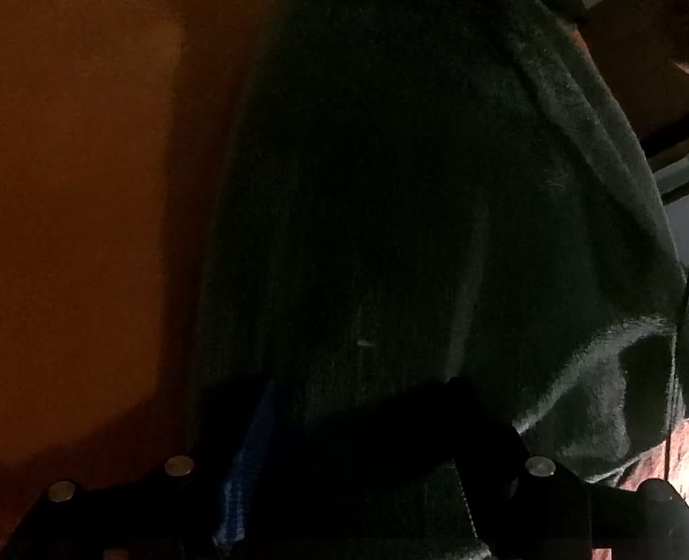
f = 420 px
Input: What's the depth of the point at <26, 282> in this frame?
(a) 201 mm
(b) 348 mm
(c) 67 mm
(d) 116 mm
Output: d
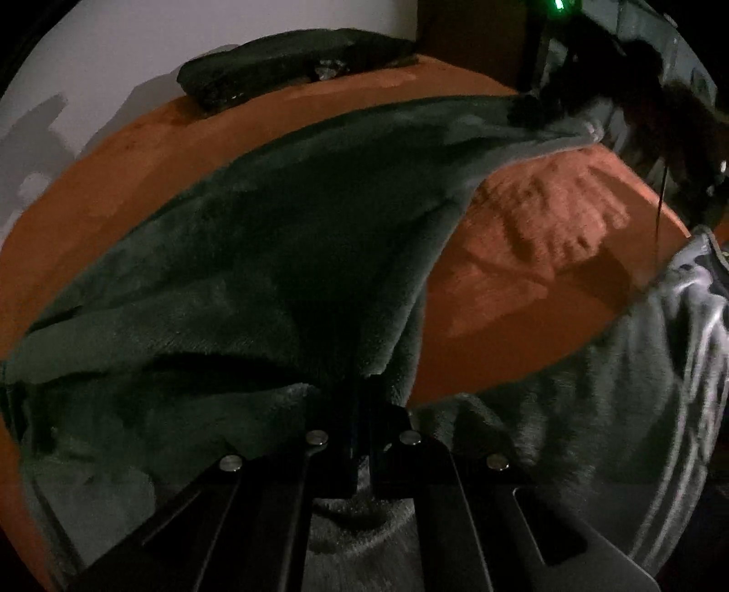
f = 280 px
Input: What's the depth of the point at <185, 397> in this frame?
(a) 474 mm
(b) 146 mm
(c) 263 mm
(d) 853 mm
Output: b
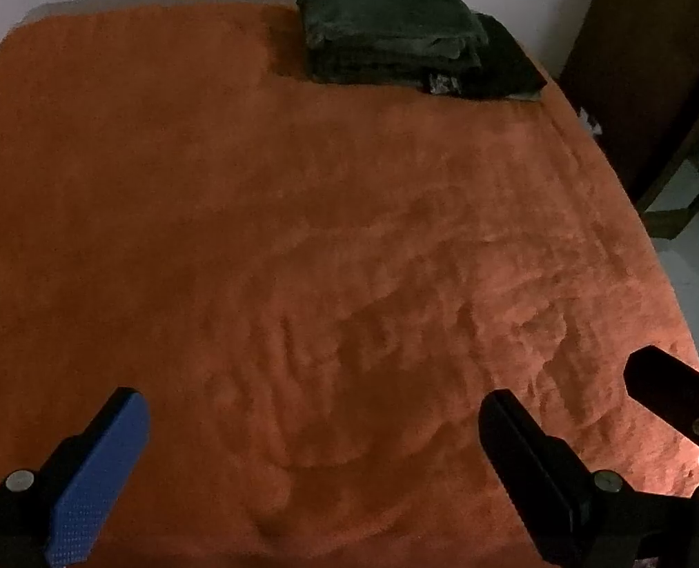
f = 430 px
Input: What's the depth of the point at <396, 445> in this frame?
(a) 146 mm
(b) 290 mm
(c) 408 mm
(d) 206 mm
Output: c
